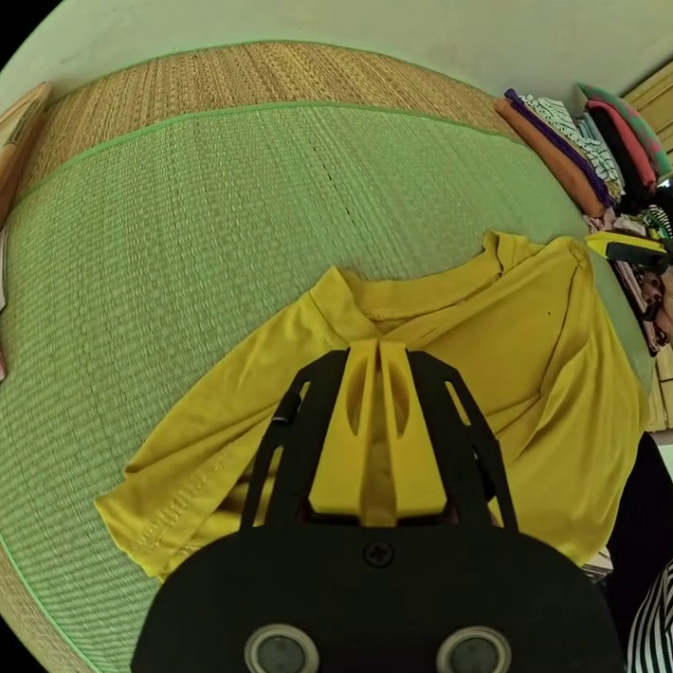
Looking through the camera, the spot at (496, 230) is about 347 mm away.
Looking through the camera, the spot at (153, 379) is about 183 mm away.
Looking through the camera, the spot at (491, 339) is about 271 mm away.
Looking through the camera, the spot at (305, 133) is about 295 mm away.
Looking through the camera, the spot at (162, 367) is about 188 mm away.
